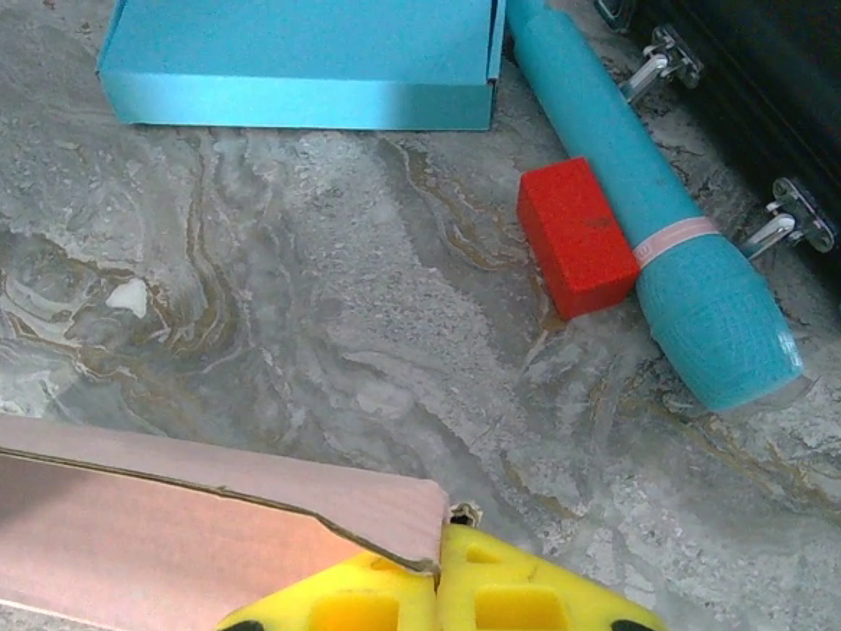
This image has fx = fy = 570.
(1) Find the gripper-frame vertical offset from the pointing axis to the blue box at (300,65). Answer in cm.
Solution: Up 8.0 cm
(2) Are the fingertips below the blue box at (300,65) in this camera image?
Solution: Yes
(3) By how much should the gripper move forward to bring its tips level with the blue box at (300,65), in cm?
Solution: 23.2 cm
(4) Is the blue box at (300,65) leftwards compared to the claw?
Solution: Yes
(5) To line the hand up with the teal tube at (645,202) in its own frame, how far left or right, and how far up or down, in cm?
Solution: Right 8.6 cm and up 2.8 cm
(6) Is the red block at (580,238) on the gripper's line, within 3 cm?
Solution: No
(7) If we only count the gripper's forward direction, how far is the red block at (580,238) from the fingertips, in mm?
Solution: 157 mm
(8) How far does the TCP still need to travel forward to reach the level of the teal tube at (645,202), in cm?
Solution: 16.0 cm
